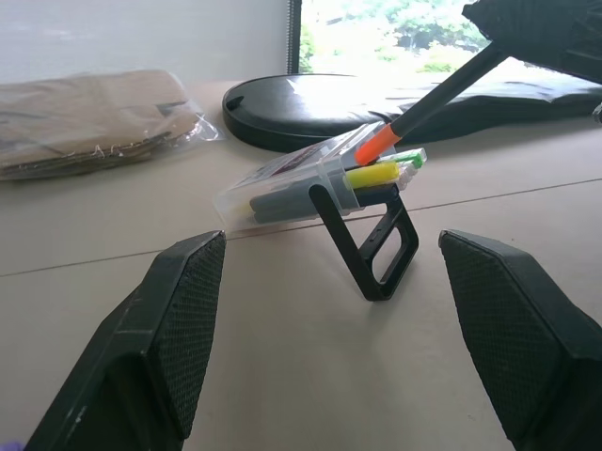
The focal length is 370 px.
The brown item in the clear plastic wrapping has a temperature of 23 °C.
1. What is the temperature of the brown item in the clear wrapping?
The brown item in the clear wrapping is at 23 °C.
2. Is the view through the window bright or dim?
The view through the window is bright and washed out.
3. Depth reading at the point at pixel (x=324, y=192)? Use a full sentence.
Looking through the camera, the point at pixel (x=324, y=192) is about 201mm away.
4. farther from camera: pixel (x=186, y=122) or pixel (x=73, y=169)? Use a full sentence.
Of pixel (x=186, y=122) and pixel (x=73, y=169), the more remote from the camera is pixel (x=186, y=122).
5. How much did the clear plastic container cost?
I can't tell what the clear plastic container cost from this photo.
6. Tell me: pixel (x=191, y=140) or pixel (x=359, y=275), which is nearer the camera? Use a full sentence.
Of pixel (x=191, y=140) and pixel (x=359, y=275), the one in front from the camera's view is pixel (x=359, y=275).
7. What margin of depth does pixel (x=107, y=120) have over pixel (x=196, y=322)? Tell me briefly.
Pixel (x=107, y=120) is farther from the camera than pixel (x=196, y=322) by 286mm.
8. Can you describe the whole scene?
Two dark gripper fingers reach in over a pale tabletop, with a tilted clear plastic container of pens and a black angular frame between them. Behind it are a rounded black object and a brown item in clear plastic wrapping. A bright window with greenery outside is at the back.
